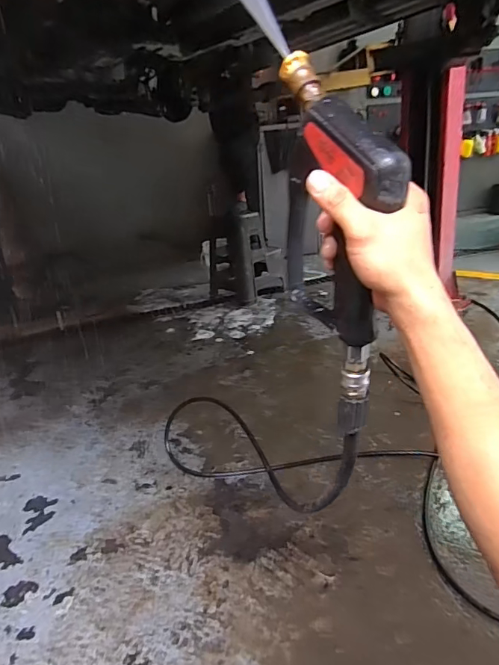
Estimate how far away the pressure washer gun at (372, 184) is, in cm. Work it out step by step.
Edges: (340, 99), (352, 434)
True size ≈ 30.5 cm
Size in pixels = √((352 − 340)² + (434 − 99)²) = 335 px
Focal length ≈ 440 px
Distance = focal length × true size ÷ size in pixels = 440 × 30.5 ÷ 335 = 40.1 cm
